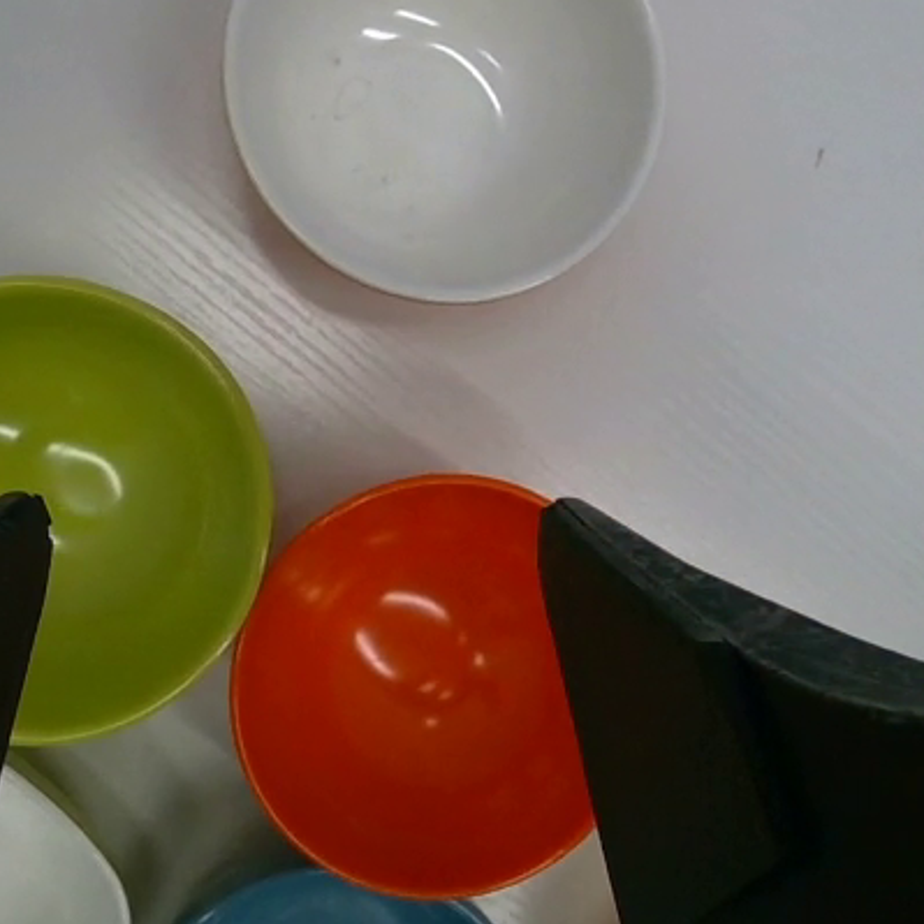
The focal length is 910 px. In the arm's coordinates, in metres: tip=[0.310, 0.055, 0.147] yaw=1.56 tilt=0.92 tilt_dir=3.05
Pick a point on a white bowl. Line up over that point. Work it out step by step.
White bowl: pixel (445, 75)
Going straight down, the gripper lands at: (276, 495)
Error right in the image ≈ 0.055 m
Error up in the image ≈ 0.125 m
Image right, in the arm's axes = (cos(yaw), sin(yaw)) = (cos(1.56), sin(1.56)) = (0.011, 1.000)
Image up, in the arm's axes = (-sin(yaw), cos(yaw)) = (-1.000, 0.011)
Move = error right × image right + error up × image up = 0.055 × (0.011, 1.000) + 0.125 × (-1.000, 0.011) = (-0.124, 0.056) m
New position = tip + move = (0.310, 0.055) + (-0.124, 0.056) = (0.186, 0.111) m
Distance to move = √((-0.124)² + 0.056²) = 0.136 m
Lined up to begin with (within 0.02 m)? 0.136 ≥ 0.02, so no
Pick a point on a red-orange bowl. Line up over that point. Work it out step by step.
Red-orange bowl: pixel (404, 730)
Going straight down, the gripper lands at: (276, 495)
Error right in the image ≈ 0.040 m
Error up in the image ≈ -0.072 m
Image right, in the arm's axes = (cos(yaw), sin(yaw)) = (cos(1.56), sin(1.56)) = (0.011, 1.000)
Image up, in the arm's axes = (-sin(yaw), cos(yaw)) = (-1.000, 0.011)
Move = error right × image right + error up × image up = 0.040 × (0.011, 1.000) + (-0.072) × (-1.000, 0.011) = (0.072, 0.039) m
New position = tip + move = (0.310, 0.055) + (0.072, 0.039) = (0.382, 0.094) m
Distance to move = √(0.072² + 0.039²) = 0.082 m
Lined up to begin with (within 0.02 m)? 0.082 ≥ 0.02, so no
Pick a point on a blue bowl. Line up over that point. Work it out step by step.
Blue bowl: pixel (295, 915)
Going straight down, the gripper lands at: (276, 495)
Error right in the image ≈ 0.008 m
Error up in the image ≈ -0.132 m
Image right, in the arm's axes = (cos(yaw), sin(yaw)) = (cos(1.56), sin(1.56)) = (0.011, 1.000)
Image up, in the arm's axes = (-sin(yaw), cos(yaw)) = (-1.000, 0.011)
Move = error right × image right + error up × image up = 0.008 × (0.011, 1.000) + (-0.132) × (-1.000, 0.011) = (0.132, 0.007) m
New position = tip + move = (0.310, 0.055) + (0.132, 0.007) = (0.442, 0.062) m
Distance to move = √(0.132² + 0.007²) = 0.132 m
Lined up to begin with (within 0.02 m)? 0.132 ≥ 0.02, so no
